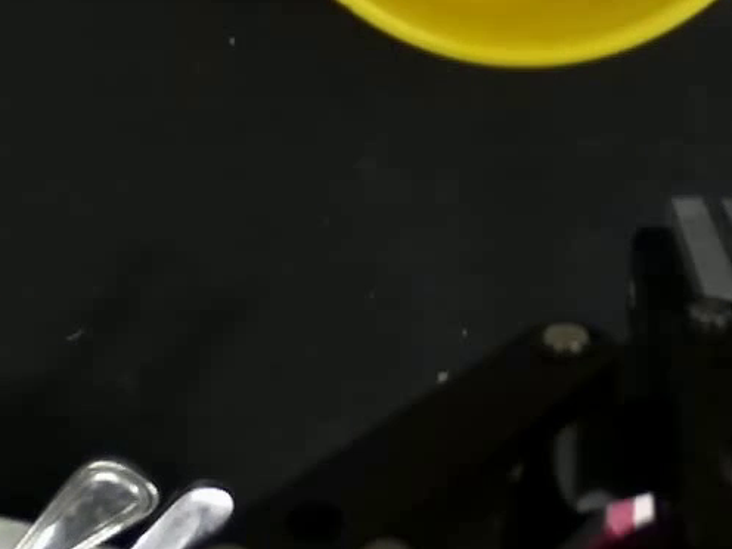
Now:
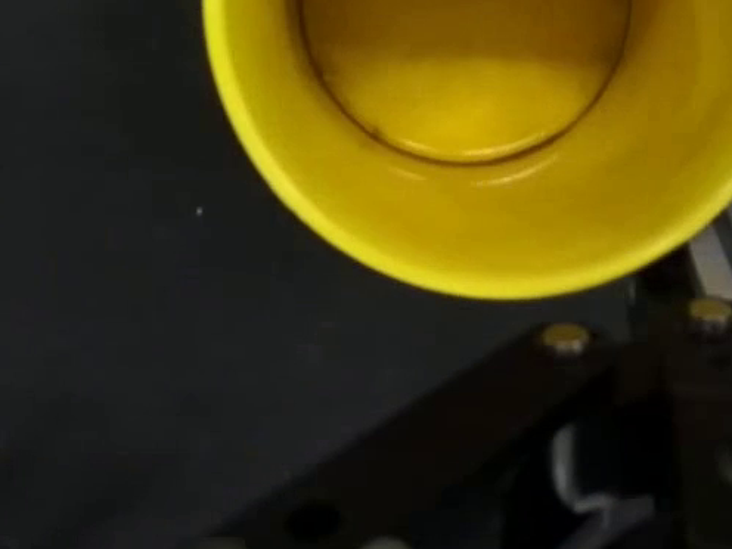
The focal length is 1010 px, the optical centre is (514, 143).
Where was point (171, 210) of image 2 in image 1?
[204, 43]
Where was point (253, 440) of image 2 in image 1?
[328, 256]
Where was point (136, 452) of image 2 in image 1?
[221, 281]
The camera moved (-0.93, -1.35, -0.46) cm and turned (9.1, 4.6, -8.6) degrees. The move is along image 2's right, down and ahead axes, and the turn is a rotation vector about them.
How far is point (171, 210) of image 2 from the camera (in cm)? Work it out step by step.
Match in image 1: (204, 43)
Lens distortion: small
Without the rotation = (204, 43) rotated by (-9.1, -4.6, 8.6) degrees = (122, 150)
Shift in y = 150 - 210 = -60 px
Pixels from centre = 150 - 143 = 7 px
Depth = (focal length * move down - pixels from centre * move ahead) / shift = (1010 * (-1.35) - 7 * (-0.46)) / (-60) = (-1363.5 - (-3.22)) / (-60) = -1360.28 / (-60) = 22.7 cm
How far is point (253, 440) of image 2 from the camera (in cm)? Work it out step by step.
Match in image 1: (328, 256)
Lens distortion: small
Without the rotation = (328, 256) rotated by (-9.1, -4.6, 8.6) degrees = (208, 389)
Shift in y = 389 - 440 = -51 px
Pixels from centre = 389 - 143 = 246 px
Depth = (focal length * move down - pixels from centre * move ahead) / shift = (1010 * (-1.35) - 246 * (-0.46)) / (-51) = (-1363.5 - (-113.16)) / (-51) = -1250.34 / (-51) = 24.5 cm
